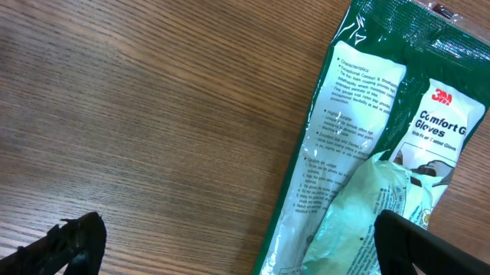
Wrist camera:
how far up or down should you move the gripper, in its own frame, to line up on the green package near <400, 101>? No need to be exact.
Up by 2 cm.
The green package near <400, 101>: how far in front of the fingers, along the direction the hand points? No need to be exact.
9 cm.
How far across, left or right, is the green package near <400, 101> from the jaws? No need to be exact.
Right by 11 cm.
